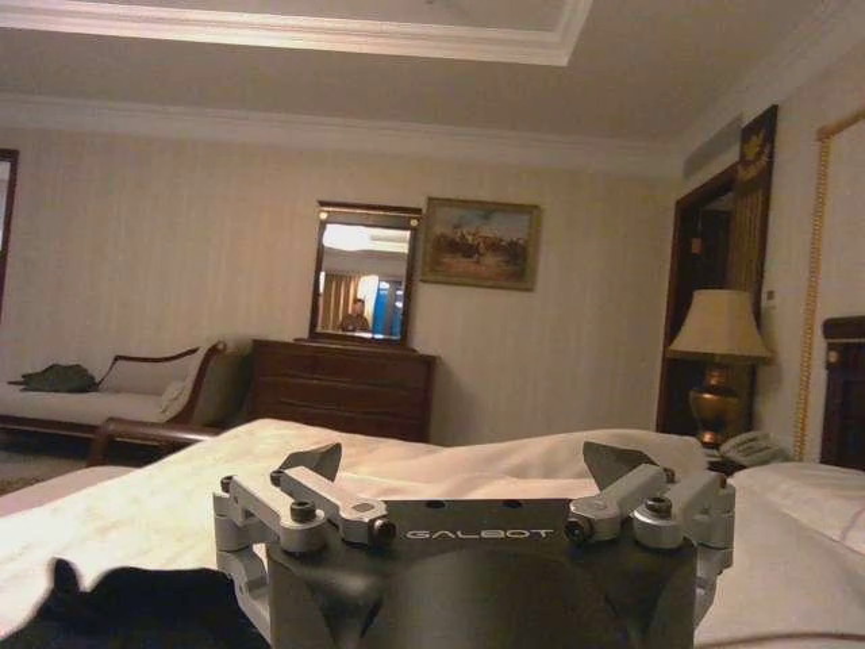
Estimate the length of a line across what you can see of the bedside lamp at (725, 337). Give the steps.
True size ≈ 56.4 cm
Opposite edges: (692, 409), (747, 293)
Size in pixels = √((747 - 692)² + (409 - 293)²) = 128 px
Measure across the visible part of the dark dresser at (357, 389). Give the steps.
True size ≈ 109.0 cm
Opposite edges: (253, 378), (430, 397)
Size in pixels = √((430 - 253)² + (397 - 378)²) = 178 px
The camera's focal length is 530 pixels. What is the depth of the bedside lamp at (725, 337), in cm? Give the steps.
Depth = focal length × true size / size in pixels = 530 × 56.4 / 128 = 233.5 cm
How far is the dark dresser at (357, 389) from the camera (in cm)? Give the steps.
Depth = focal length × true size / size in pixels = 530 × 109.0 / 178 = 324.6 cm
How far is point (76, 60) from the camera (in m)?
3.164
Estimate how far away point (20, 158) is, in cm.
378.6
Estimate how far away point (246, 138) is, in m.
3.741
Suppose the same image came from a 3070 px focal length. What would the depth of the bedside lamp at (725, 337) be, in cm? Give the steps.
Depth = focal length × true size / size in pixels = 3070 × 56.4 / 128 = 1352.7 cm
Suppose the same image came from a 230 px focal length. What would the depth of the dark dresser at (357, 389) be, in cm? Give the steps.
Depth = focal length × true size / size in pixels = 230 × 109.0 / 178 = 140.8 cm
